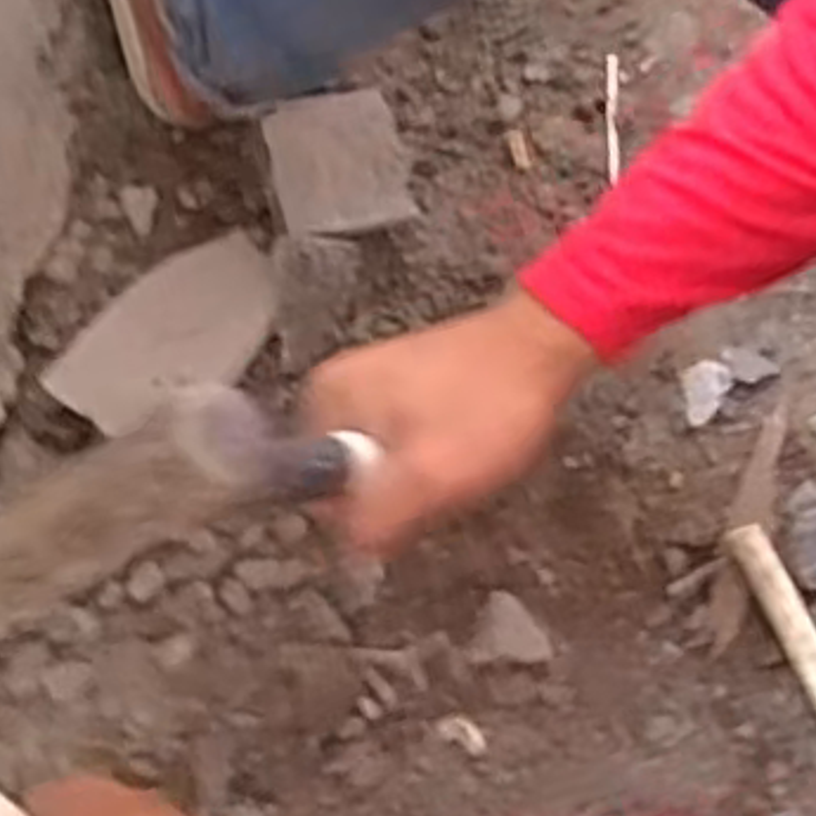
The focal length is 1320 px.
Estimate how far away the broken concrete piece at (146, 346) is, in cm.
82.8
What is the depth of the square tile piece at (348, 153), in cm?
86.0
